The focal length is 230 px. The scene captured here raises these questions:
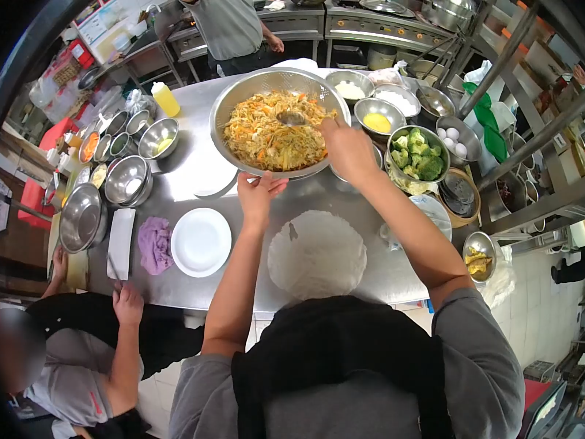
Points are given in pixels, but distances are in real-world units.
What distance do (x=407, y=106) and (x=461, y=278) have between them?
621mm

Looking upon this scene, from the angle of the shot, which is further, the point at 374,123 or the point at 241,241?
the point at 374,123

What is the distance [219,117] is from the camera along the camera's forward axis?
1.650 ft

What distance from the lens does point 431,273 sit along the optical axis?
29.7cm

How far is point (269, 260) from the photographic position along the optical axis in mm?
568

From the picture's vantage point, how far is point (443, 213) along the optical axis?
0.50 m

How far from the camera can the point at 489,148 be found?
493 millimetres

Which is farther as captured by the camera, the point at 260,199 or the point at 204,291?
the point at 204,291

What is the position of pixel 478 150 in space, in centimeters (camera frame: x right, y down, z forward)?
(61.3, -24.3, 53.3)

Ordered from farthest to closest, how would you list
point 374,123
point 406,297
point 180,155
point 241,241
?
point 180,155, point 374,123, point 406,297, point 241,241

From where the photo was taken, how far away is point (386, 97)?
654 millimetres

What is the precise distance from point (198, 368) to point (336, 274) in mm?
393

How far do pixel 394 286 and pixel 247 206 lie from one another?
1.371 feet

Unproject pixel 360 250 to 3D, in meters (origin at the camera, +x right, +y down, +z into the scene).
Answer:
(0.175, 0.080, 0.561)

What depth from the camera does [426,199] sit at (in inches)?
20.34

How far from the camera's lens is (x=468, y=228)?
0.56m

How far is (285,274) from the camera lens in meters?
0.55

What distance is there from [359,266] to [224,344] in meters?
0.38

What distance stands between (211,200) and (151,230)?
0.709 ft

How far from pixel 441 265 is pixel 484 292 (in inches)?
24.42

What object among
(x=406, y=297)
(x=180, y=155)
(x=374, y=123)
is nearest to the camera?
(x=406, y=297)

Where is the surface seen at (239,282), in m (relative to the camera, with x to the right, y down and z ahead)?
(-0.088, 0.103, 0.355)
